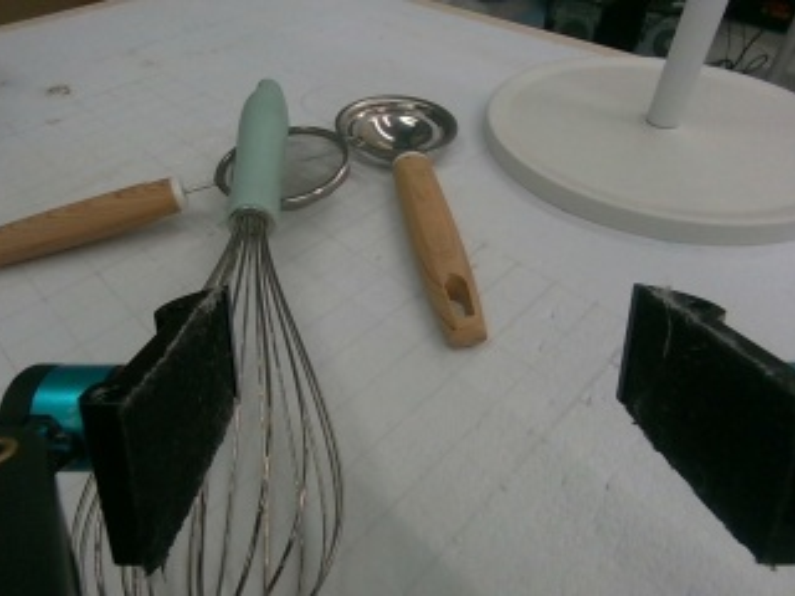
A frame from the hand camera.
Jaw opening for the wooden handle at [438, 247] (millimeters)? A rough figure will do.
Approximately 20 mm.
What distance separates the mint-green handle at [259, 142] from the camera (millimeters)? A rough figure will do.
Approximately 242 mm.
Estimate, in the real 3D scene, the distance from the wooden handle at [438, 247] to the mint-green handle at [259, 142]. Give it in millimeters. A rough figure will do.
Approximately 93 mm.
